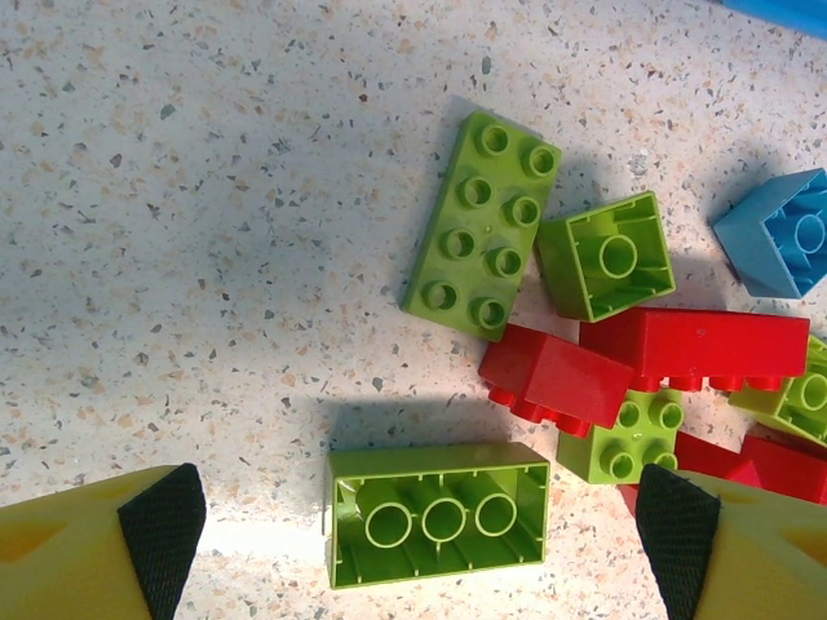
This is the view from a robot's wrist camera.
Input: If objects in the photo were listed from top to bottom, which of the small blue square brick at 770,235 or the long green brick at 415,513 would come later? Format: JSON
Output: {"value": "the long green brick"}
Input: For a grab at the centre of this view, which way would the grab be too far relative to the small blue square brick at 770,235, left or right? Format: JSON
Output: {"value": "left"}
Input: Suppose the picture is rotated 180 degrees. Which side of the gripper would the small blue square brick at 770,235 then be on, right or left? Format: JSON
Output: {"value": "left"}
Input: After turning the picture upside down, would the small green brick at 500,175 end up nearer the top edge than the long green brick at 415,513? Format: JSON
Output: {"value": "no"}
